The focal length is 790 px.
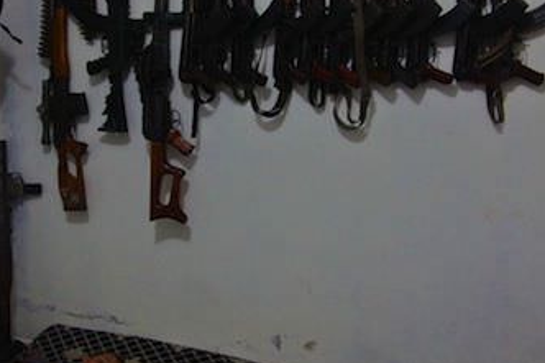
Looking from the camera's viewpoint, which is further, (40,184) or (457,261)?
(40,184)

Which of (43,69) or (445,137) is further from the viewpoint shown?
(43,69)

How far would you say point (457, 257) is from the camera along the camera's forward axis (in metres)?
2.44

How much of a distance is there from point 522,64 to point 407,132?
39 cm

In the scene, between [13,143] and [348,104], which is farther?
[13,143]

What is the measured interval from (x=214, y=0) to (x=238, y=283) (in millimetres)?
962

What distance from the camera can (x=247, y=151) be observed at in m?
2.62

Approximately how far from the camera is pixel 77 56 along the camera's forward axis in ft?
9.11

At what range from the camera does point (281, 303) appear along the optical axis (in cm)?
269

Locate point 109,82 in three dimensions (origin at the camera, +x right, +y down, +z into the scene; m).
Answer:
(-0.57, -0.35, 2.75)

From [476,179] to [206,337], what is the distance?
1.12 m

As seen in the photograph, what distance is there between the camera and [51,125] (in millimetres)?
2828

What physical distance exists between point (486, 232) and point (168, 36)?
1197 millimetres

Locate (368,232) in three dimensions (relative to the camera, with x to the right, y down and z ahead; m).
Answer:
(0.31, 0.16, 2.52)

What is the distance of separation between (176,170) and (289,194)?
401 millimetres

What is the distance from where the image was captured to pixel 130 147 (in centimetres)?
277

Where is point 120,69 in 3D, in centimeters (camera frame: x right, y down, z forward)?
(-51, -38, 265)

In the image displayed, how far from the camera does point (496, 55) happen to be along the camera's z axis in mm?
2214

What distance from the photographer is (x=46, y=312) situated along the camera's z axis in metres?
3.03

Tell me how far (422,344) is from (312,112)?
0.82 meters

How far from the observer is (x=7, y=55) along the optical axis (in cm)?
287
